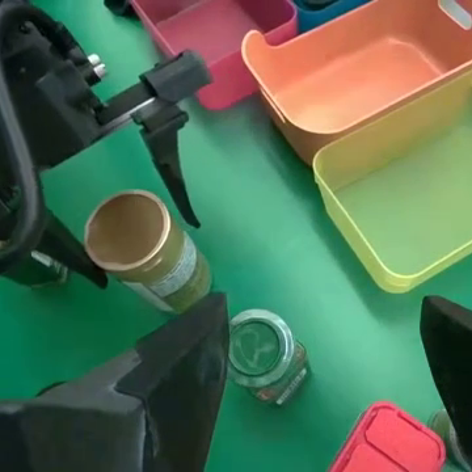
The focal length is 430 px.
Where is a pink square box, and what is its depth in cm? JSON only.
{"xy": [388, 443], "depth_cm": 23.5}
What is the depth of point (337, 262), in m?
0.371
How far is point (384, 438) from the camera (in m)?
0.237
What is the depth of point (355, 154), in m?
0.365
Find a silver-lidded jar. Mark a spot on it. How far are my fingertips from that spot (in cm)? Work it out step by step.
Where the fingertips would meet: pixel (329, 312), depth ~ 10.9 cm
Silver-lidded jar: pixel (260, 348), depth ~ 23.9 cm
Ahead = object depth - fingertip depth = 23.9 - 10.9 = 13.0 cm
Right of the fingertips ~ -2.6 cm
Down from the fingertips ~ 4.2 cm
Total distance = sqrt(ahead**2 + right**2 + down**2) = sqrt(13.0**2 + (-2.6)**2 + 4.2**2) = 13.9 cm
